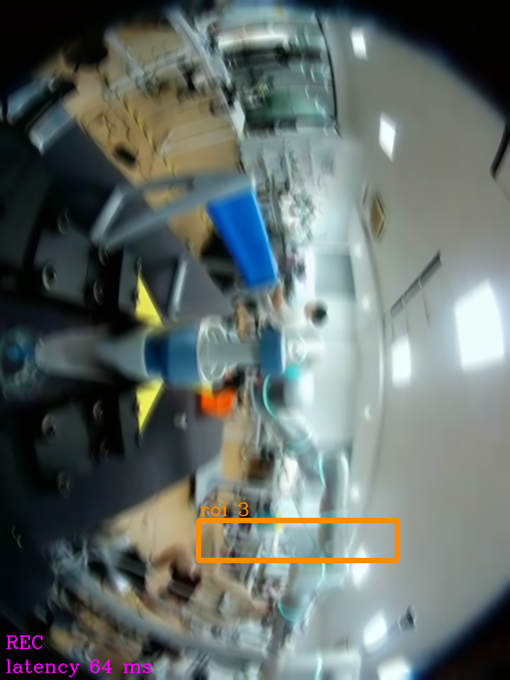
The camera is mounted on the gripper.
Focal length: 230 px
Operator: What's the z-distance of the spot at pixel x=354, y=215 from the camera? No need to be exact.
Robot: Its depth is about 4.4 meters.
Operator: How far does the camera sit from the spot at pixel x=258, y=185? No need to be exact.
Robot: The spot at pixel x=258, y=185 sits about 4.1 meters away.
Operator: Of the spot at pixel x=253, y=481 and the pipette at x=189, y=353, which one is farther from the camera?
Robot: Farther: the spot at pixel x=253, y=481
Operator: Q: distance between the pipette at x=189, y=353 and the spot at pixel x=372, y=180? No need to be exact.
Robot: Roughly 4.8 meters in a straight line.
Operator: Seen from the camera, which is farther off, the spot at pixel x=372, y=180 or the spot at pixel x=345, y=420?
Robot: The spot at pixel x=345, y=420 is deeper.
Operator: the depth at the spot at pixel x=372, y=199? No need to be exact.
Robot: Roughly 3.1 meters from the viewpoint.
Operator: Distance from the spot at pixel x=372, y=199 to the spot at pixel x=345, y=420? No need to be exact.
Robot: About 5.0 meters.
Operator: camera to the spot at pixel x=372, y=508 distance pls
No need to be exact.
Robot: Roughly 2.8 meters.
